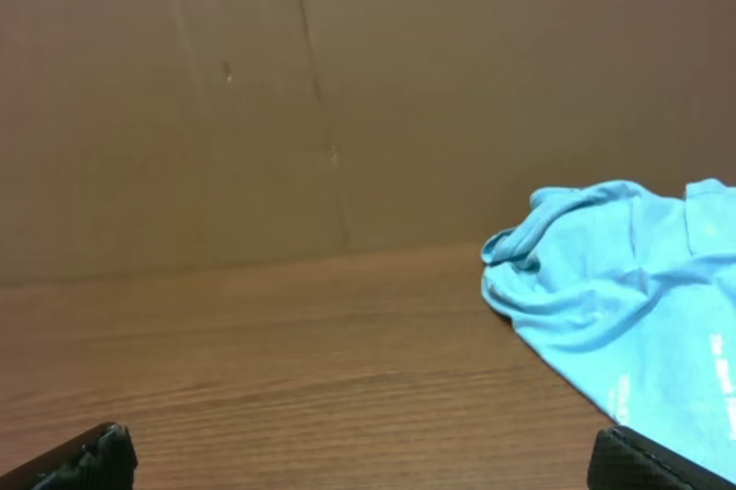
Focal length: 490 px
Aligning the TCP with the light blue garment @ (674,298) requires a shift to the right.
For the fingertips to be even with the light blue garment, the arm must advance twenty-six centimetres.
